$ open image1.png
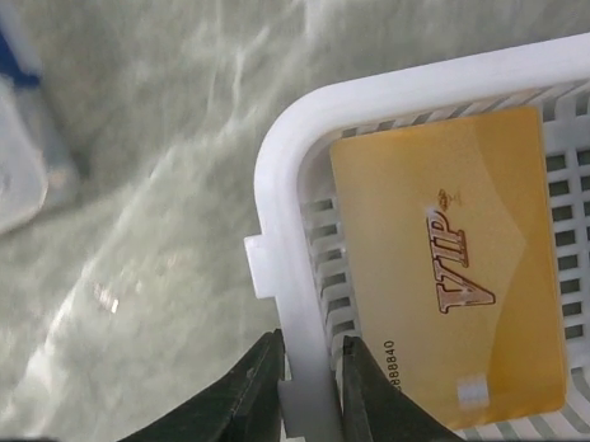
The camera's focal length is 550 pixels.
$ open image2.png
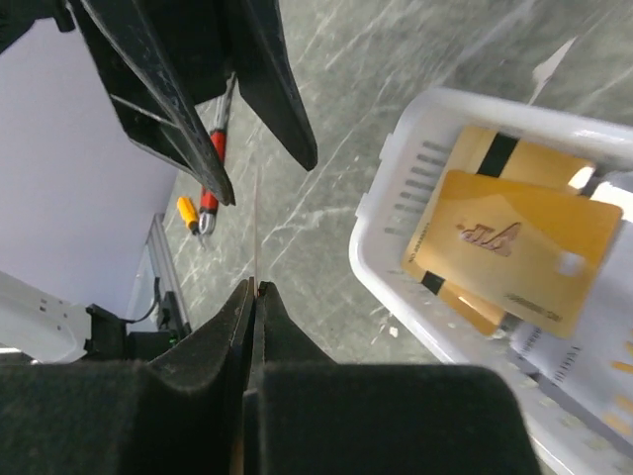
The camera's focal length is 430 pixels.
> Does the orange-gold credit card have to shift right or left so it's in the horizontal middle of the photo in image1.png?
left
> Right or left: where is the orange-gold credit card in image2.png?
right
